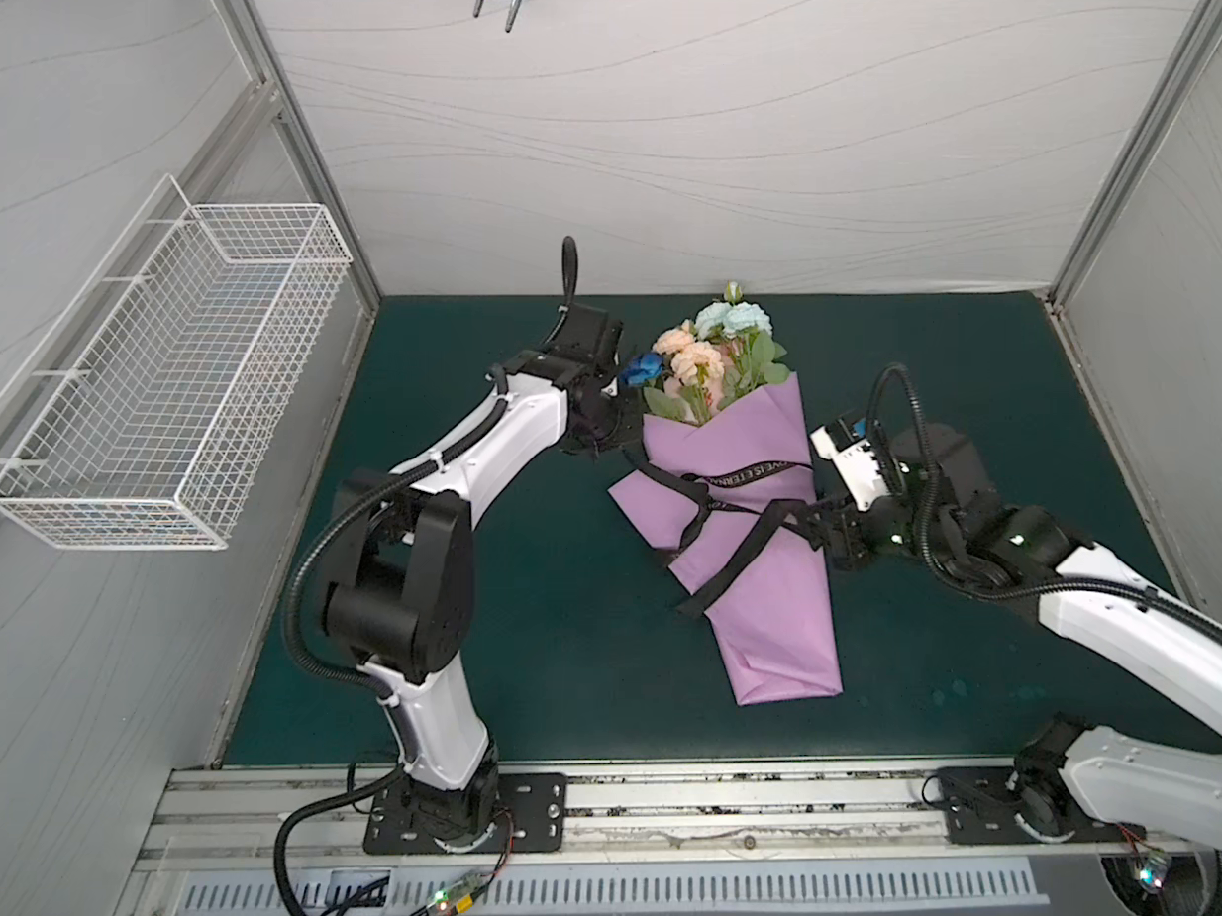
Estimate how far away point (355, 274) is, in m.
1.192
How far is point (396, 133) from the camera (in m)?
1.028
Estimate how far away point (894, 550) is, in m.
0.680
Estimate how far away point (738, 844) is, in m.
0.740
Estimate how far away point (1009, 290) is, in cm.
128.0
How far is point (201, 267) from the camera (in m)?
0.788
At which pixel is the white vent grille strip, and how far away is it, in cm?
(505, 891), 71.2 cm
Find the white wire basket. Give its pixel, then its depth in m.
(196, 367), 0.727 m
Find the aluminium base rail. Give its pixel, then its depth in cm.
(707, 810), 76.5 cm
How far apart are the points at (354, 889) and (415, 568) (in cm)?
49.4
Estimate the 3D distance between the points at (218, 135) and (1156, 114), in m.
1.215
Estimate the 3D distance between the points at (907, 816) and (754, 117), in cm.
87.0
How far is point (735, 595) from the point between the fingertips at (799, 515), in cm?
14.0
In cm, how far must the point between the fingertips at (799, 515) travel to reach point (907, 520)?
15.3
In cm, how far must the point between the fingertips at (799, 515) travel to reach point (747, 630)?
16.8
